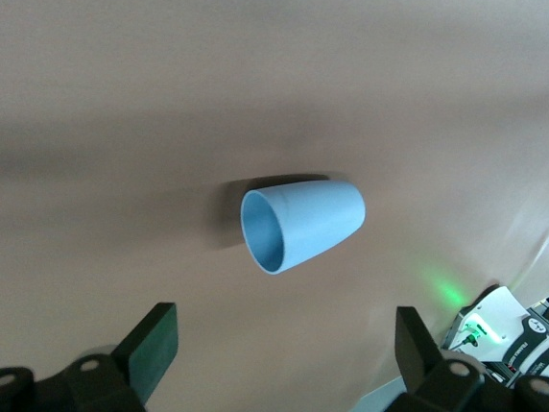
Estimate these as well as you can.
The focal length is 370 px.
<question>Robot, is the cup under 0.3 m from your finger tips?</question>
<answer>Yep.</answer>
